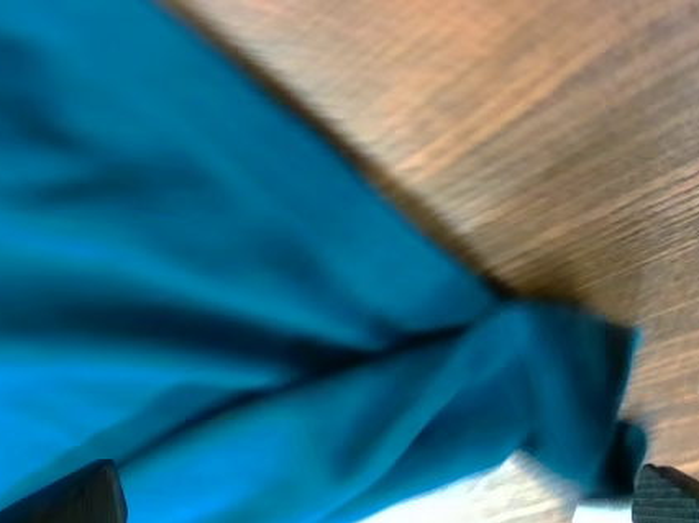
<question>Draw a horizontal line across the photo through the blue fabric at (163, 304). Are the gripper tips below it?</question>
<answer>Yes.</answer>
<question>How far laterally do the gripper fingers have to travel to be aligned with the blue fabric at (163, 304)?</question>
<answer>Left by 7.5 cm.</answer>
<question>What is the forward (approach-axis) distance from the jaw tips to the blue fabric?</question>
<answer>8.5 cm.</answer>
